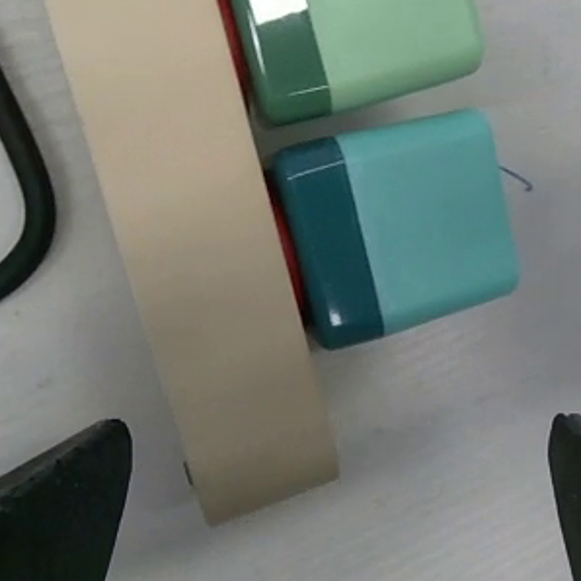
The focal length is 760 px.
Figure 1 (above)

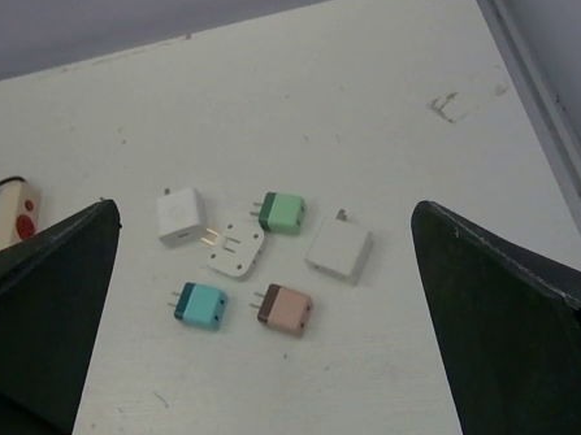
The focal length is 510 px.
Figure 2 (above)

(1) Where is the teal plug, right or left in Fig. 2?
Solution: Left
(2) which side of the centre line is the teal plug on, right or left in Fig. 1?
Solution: Right
